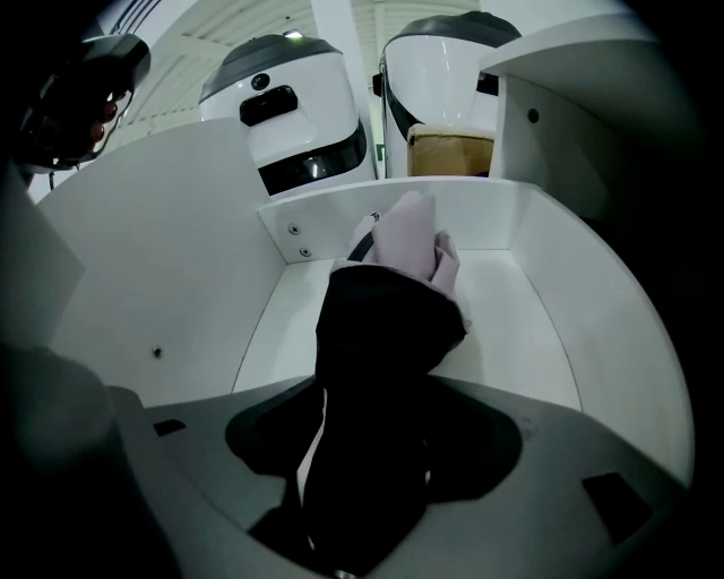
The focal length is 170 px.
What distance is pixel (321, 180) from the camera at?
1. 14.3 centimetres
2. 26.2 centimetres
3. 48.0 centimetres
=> 3. 48.0 centimetres
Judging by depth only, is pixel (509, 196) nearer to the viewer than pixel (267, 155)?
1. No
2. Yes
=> 2. Yes
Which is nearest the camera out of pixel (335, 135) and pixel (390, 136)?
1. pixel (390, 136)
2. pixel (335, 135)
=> 2. pixel (335, 135)
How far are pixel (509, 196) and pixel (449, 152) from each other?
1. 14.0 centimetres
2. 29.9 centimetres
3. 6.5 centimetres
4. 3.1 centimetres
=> 1. 14.0 centimetres
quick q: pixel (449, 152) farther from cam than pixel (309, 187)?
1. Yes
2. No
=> 2. No
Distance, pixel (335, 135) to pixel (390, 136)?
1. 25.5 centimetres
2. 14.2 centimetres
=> 1. 25.5 centimetres
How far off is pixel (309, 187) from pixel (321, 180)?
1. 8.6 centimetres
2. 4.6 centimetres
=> 2. 4.6 centimetres
